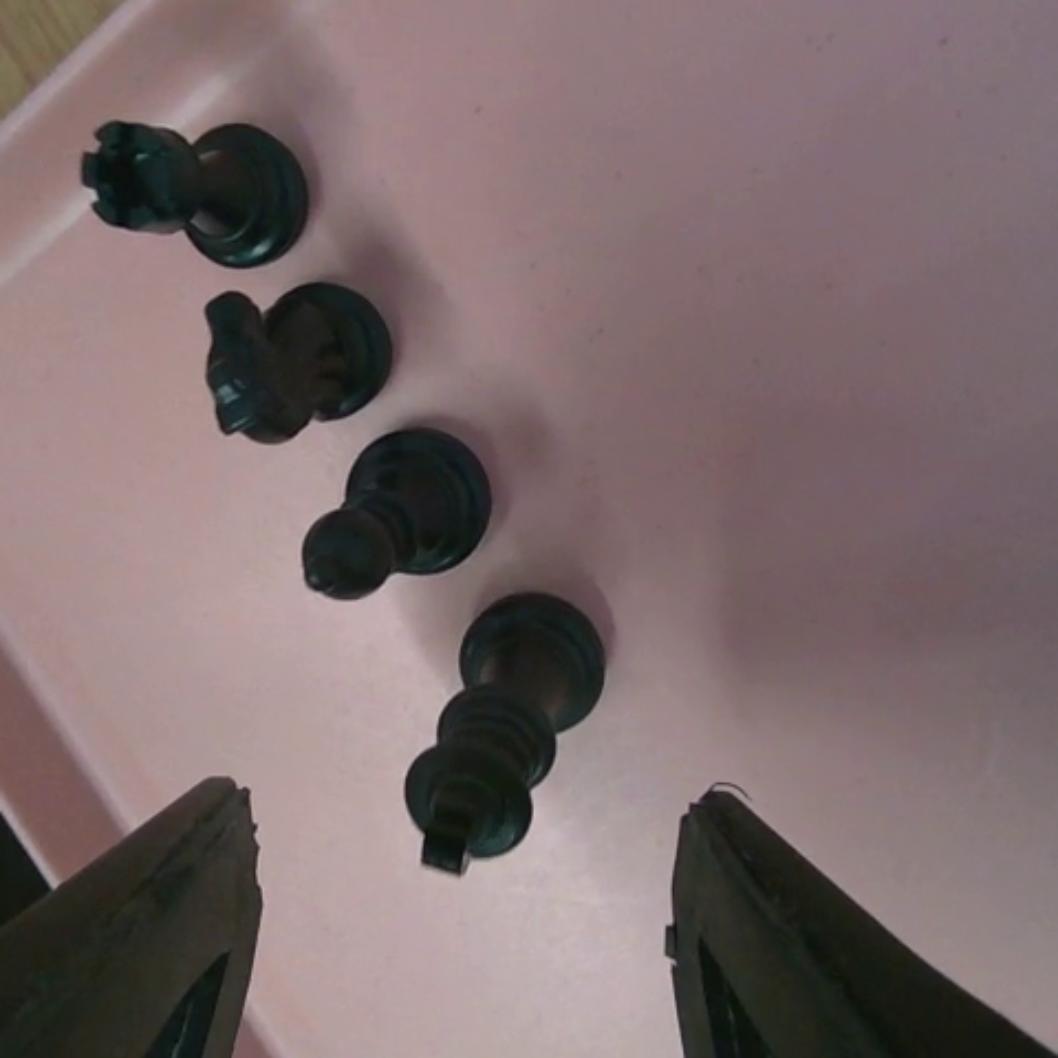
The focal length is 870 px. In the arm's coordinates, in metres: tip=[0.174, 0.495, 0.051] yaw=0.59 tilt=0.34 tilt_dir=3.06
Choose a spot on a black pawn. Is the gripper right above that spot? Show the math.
Black pawn: at (415, 508)
Going straight down, the gripper lands at: (531, 719)
Gap right in the picture ~ -0.012 m
Gap up in the picture ~ 0.033 m
Picture right, in the arm's axes = (cos(yaw), sin(yaw)) = (cos(0.59), sin(0.59)) = (0.831, 0.556)
Picture up, in the arm's axes = (-sin(yaw), cos(yaw)) = (-0.556, 0.831)
Move = gap right * picture right + gap up * picture up = -0.012 * (0.831, 0.556) + 0.033 * (-0.556, 0.831) = (-0.028, 0.021) m
Target = tip + move = (0.174, 0.495) + (-0.028, 0.021) = (0.146, 0.516) m
Length of the move = sqrt((-0.028)**2 + 0.021**2) = 0.035 m
Lined up (within 0.02 m)? 0.035 >= 0.02, so no
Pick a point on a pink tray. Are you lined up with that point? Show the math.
Pink tray: at (779, 292)
Going straight down, the gripper lands at: (531, 719)
Gap right in the picture ~ 0.030 m
Gap up in the picture ~ 0.058 m
Picture right, in the arm's axes = (cos(yaw), sin(yaw)) = (cos(0.59), sin(0.59)) = (0.831, 0.556)
Picture up, in the arm's axes = (-sin(yaw), cos(yaw)) = (-0.556, 0.831)
Move = gap right * picture right + gap up * picture up = 0.030 * (0.831, 0.556) + 0.058 * (-0.556, 0.831) = (-0.007, 0.065) m
Target = tip + move = (0.174, 0.495) + (-0.007, 0.065) = (0.167, 0.560) m
Length of the move = sqrt((-0.007)**2 + 0.065**2) = 0.065 m
Lined up (within 0.02 m)? 0.065 >= 0.02, so no
